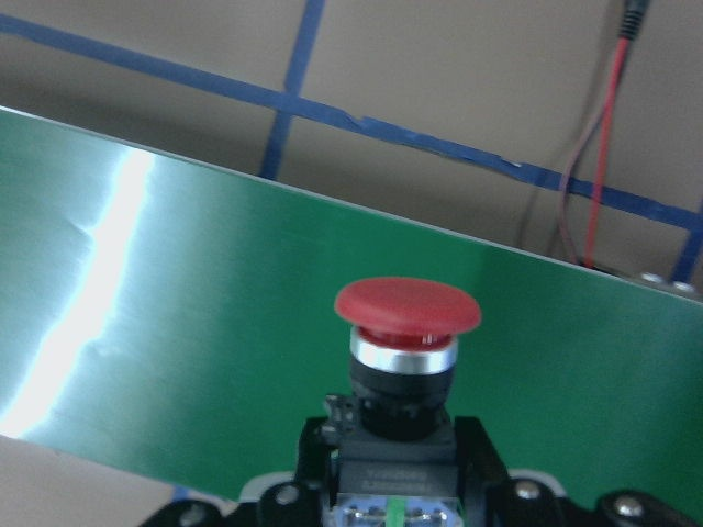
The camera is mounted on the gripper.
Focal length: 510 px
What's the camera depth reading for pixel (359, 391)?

14.6 centimetres

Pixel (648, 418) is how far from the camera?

22.4 centimetres

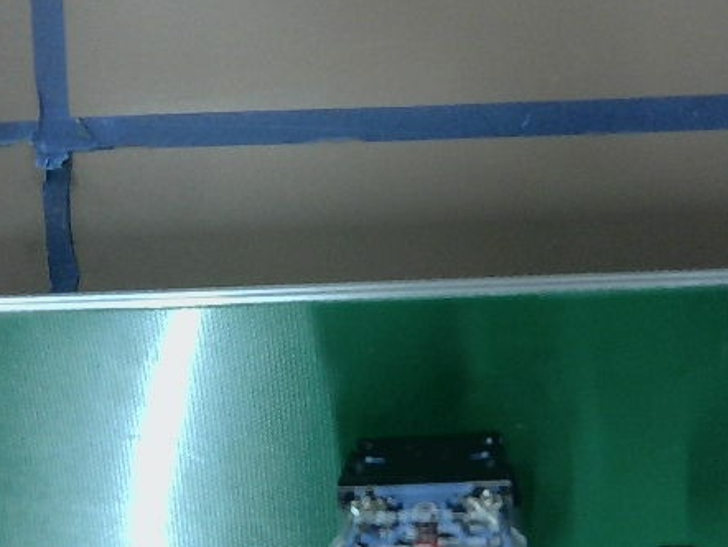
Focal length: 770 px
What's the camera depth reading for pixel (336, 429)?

17.1 centimetres

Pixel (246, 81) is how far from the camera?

23.7 centimetres

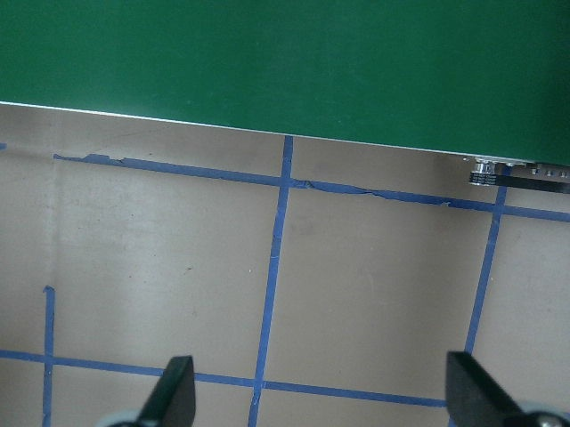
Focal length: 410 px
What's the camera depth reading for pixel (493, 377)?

49.3 centimetres

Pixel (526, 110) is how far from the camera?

37.0 centimetres

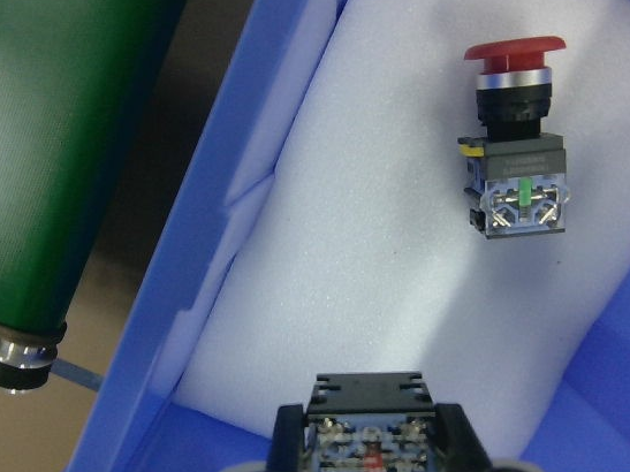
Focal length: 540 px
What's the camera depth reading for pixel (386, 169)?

24.4 centimetres

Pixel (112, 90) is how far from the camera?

20.1 centimetres

